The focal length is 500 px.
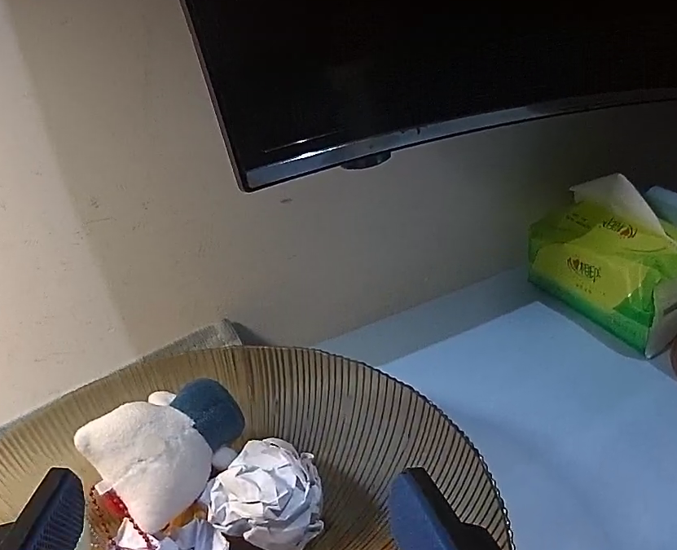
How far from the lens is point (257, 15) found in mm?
190

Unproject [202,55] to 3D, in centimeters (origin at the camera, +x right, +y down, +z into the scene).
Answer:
(-5.2, -9.3, 19.0)

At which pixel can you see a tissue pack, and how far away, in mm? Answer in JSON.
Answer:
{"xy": [618, 270], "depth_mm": 311}

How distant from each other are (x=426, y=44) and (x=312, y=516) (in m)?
0.220

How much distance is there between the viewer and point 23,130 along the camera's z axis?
9.95 inches

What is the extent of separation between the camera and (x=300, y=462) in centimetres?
20.2

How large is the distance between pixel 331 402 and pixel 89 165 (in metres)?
0.203

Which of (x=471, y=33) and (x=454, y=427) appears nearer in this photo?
(x=454, y=427)

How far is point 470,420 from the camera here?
0.949ft

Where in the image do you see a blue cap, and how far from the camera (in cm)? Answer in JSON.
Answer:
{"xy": [210, 414], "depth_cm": 22.3}

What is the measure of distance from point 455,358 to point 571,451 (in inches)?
4.48

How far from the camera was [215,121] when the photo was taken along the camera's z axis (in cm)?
29.9

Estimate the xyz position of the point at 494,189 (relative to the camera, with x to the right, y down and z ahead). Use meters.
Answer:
(0.129, -0.071, 0.396)

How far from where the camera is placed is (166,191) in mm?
303

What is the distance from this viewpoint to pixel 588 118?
0.405m

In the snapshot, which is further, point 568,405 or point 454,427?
point 568,405

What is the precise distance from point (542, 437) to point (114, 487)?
0.760 feet

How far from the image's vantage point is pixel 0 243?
0.269 meters

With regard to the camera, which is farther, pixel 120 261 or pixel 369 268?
pixel 369 268

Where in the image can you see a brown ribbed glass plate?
(391,411)
